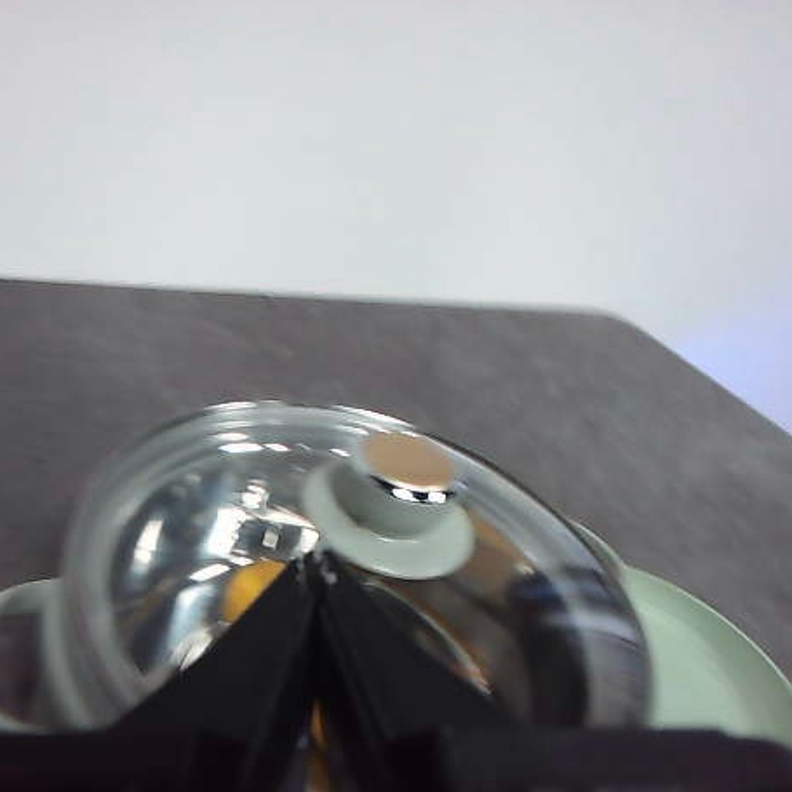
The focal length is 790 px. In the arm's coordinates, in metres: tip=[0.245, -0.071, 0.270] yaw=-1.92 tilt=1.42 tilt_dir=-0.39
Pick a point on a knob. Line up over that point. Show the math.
Knob: pixel (392, 510)
Spot straight below the gripper: below the image
Gap right in the image ~ 0.047 m
Gap up in the image ~ 0.130 m
Image right, in the arm's axes = (cos(yaw), sin(yaw)) = (cos(-1.92), sin(-1.92)) = (-0.342, -0.940)
Image up, in the arm's axes = (-sin(yaw), cos(yaw)) = (0.940, -0.342)
Move = gap right * image right + gap up * image up = 0.047 * (-0.342, -0.940) + 0.130 * (0.940, -0.342) = (0.106, -0.089) m
Goal = tip + move = (0.245, -0.071) + (0.106, -0.089) = (0.351, -0.160) m
Length of the move = sqrt(0.106**2 + (-0.089)**2) = 0.138 m
Lined up before moving (within 0.02 m)? 0.138 >= 0.02, so no
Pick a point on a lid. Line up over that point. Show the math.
Lid: pixel (267, 557)
Spot straight below the gripper: below the image
Gap right in the image ~ 0.017 m
Gap up in the image ~ 0.202 m
Image right, in the arm's axes = (cos(yaw), sin(yaw)) = (cos(-1.92), sin(-1.92)) = (-0.342, -0.940)
Image up, in the arm's axes = (-sin(yaw), cos(yaw)) = (0.940, -0.342)
Move = gap right * image right + gap up * image up = 0.017 * (-0.342, -0.940) + 0.202 * (0.940, -0.342) = (0.184, -0.085) m
Goal = tip + move = (0.245, -0.071) + (0.184, -0.085) = (0.429, -0.156) m
Length of the move = sqrt(0.184**2 + (-0.085)**2) = 0.203 m
Lined up before moving (within 0.02 m)? 0.203 >= 0.02, so no
